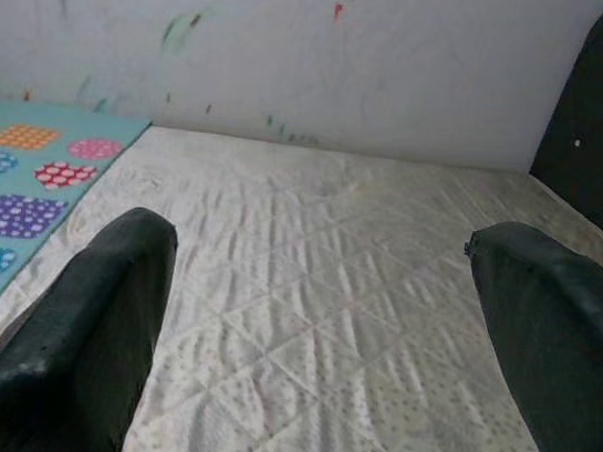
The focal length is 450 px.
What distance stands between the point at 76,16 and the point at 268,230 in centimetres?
85.1

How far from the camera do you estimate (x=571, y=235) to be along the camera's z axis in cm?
113.0

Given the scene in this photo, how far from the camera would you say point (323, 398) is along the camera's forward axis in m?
0.578

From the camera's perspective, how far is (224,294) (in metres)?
0.718

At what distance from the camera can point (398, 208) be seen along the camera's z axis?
1098mm

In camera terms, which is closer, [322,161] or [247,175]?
[247,175]

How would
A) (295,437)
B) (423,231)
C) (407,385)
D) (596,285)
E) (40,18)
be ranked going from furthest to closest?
(40,18)
(423,231)
(407,385)
(295,437)
(596,285)

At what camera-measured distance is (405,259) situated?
0.903 m

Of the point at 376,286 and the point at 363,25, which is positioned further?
the point at 363,25

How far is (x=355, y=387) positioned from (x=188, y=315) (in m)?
0.261

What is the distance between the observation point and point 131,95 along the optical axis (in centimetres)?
130.5

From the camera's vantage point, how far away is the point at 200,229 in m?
0.875

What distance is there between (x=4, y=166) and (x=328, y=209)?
28.29 inches

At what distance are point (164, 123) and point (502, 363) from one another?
1.380 meters

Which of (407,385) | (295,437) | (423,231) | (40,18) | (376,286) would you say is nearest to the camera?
(295,437)

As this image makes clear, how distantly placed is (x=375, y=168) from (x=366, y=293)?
23.67 inches

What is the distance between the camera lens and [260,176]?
1127 mm

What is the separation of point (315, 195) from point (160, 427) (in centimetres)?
68.4

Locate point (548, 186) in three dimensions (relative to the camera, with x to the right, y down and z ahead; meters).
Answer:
(0.742, -0.120, 1.375)

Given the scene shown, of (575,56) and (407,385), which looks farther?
(575,56)

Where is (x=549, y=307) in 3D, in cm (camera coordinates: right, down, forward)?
(4.0, 1.3, 7.5)

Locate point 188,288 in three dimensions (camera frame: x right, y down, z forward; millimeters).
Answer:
(-182, 101, 718)

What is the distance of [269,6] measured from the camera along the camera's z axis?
4.006ft
